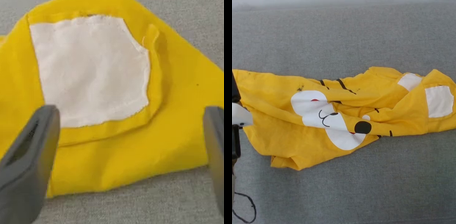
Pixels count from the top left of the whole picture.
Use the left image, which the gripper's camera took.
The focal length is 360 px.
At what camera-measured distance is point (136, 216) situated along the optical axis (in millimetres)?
181

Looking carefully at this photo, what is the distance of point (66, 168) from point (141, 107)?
1.87 inches

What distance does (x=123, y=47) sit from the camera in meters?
0.189

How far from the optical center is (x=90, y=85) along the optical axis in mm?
188

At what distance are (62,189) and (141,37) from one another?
3.45 inches

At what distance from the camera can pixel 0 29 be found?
1.130 ft

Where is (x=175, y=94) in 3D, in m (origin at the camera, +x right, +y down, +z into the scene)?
(0.032, -0.009, 0.183)

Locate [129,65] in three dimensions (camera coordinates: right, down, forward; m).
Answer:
(0.009, -0.024, 0.187)

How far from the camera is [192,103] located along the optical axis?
0.179 metres

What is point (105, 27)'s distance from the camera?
0.632ft

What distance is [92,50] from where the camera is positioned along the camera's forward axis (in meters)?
0.191

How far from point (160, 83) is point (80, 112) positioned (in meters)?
0.043

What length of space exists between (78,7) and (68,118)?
0.063 m

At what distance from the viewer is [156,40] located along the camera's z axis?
0.185 meters

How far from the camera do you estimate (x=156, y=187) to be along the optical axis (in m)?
0.187

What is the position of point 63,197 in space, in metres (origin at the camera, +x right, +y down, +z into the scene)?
(-0.025, 0.044, 0.197)
